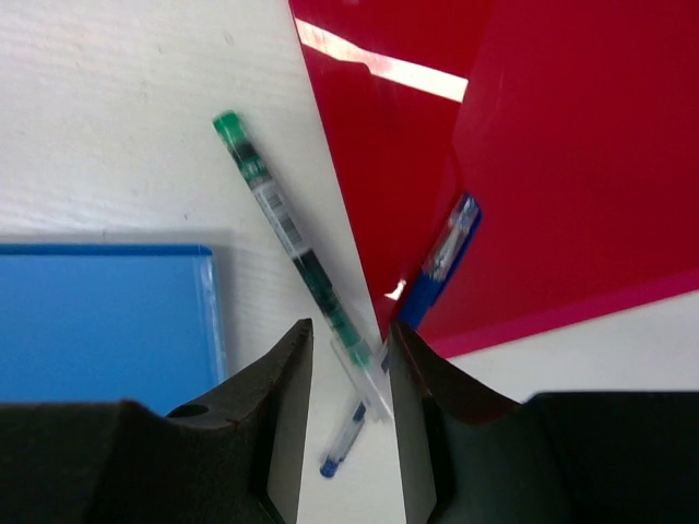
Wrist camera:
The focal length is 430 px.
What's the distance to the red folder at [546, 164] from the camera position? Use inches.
6.9 in.
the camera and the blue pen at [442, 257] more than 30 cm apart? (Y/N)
N.
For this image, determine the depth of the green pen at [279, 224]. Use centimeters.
16.5 cm.
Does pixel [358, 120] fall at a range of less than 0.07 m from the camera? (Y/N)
N.
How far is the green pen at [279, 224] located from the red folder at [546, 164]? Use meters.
0.111 m.
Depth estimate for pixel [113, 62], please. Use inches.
6.1 in.
